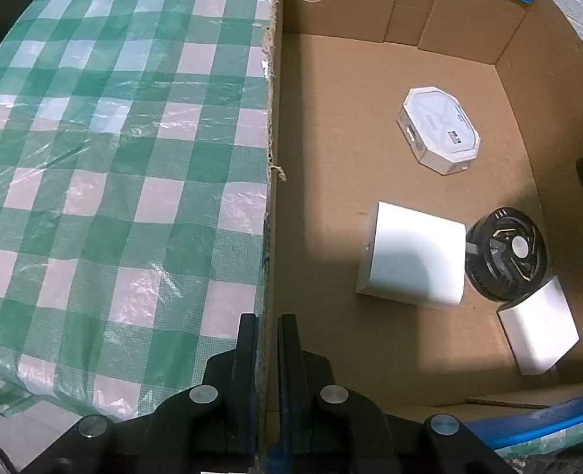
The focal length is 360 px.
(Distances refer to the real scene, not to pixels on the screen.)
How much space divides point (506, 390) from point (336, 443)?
0.627 ft

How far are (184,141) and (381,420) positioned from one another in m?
0.23

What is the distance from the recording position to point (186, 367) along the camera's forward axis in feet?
0.63

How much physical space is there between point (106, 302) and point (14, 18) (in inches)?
25.74

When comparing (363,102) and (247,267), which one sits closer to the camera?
(247,267)

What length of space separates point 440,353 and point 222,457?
174mm

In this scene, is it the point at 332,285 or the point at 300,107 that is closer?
the point at 332,285

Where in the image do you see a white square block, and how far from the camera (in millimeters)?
(414, 255), 191 millimeters

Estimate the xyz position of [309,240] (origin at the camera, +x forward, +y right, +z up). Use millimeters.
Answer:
(220, 11, -2)

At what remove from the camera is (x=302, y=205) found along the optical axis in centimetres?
22.7

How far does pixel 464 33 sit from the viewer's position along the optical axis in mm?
264

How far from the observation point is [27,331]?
18.4cm

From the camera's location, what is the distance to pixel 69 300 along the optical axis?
19.9 centimetres

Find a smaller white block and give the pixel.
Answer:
[539, 326]

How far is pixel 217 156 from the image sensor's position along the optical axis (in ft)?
0.82

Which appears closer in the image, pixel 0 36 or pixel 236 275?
pixel 236 275

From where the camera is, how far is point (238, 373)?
0.09 m

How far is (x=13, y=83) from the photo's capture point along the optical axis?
24.0 centimetres

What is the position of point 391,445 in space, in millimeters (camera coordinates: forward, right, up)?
(65, 22, -44)

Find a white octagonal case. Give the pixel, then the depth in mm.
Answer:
[440, 130], 236 mm
